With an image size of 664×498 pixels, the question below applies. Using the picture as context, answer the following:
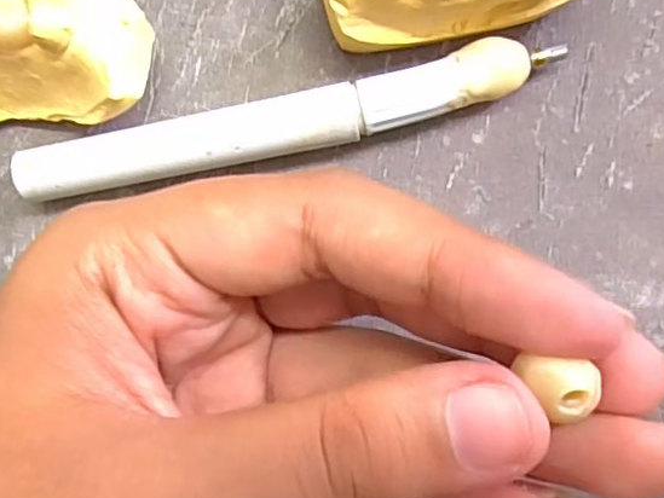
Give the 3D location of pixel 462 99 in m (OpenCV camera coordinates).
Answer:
(0.026, -0.030, 0.139)

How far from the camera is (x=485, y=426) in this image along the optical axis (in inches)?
3.55

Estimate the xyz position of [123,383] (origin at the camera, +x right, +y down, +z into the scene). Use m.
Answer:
(-0.031, 0.020, 0.103)

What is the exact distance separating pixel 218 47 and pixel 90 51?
0.099 feet

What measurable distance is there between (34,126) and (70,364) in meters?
0.074

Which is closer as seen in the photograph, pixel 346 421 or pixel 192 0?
pixel 346 421

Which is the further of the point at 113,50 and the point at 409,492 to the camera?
the point at 113,50

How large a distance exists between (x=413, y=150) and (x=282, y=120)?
2.9cm

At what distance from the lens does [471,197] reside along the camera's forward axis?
0.148 m

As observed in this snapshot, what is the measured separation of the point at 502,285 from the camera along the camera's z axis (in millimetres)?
90

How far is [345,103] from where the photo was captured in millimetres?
138

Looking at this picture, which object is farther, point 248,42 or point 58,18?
point 248,42

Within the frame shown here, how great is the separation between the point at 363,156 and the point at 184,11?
0.167 ft

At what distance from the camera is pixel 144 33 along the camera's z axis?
13.3 centimetres

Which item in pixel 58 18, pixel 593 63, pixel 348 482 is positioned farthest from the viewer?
pixel 593 63

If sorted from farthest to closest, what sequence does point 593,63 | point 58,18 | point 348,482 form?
point 593,63 → point 58,18 → point 348,482

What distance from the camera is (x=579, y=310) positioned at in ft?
0.283

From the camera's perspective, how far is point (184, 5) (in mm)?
149

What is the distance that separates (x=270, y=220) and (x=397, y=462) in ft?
0.123

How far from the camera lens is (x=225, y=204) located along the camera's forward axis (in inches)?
4.01

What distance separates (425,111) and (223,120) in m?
0.041

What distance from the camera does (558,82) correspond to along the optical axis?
0.147m

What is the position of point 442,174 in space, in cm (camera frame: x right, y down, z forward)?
(2.3, -1.6, 14.8)
